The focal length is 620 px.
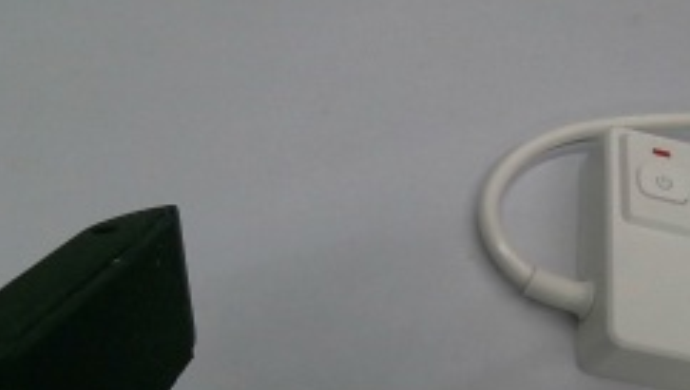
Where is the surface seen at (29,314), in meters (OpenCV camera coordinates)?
(-0.033, 0.013, 0.070)

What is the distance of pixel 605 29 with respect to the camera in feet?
0.913

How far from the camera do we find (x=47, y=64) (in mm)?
243

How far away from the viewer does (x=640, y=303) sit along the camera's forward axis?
0.568ft

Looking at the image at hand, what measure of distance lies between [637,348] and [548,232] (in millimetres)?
58

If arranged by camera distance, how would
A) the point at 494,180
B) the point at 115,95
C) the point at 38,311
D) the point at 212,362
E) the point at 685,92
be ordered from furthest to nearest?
the point at 685,92 → the point at 115,95 → the point at 494,180 → the point at 212,362 → the point at 38,311

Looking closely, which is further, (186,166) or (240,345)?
(186,166)

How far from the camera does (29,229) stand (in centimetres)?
20.5

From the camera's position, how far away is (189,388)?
179 millimetres

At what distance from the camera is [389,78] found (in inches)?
9.87

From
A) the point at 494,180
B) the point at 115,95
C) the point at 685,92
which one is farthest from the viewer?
the point at 685,92

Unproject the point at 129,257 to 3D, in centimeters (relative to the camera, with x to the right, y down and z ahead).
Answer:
(-2.6, 0.8, 8.2)

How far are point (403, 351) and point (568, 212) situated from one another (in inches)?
3.30

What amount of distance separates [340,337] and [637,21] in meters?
0.212

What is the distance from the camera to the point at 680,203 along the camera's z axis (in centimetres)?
19.2

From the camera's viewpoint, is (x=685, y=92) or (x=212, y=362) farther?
(x=685, y=92)

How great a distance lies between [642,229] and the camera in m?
0.187

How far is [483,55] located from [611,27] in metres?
0.071

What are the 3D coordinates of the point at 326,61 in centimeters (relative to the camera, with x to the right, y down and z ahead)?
(-0.6, -5.3, 25.4)

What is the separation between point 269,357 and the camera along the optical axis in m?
0.185

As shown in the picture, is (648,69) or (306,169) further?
(648,69)

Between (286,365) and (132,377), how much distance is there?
106 mm

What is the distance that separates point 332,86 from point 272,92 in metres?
0.023
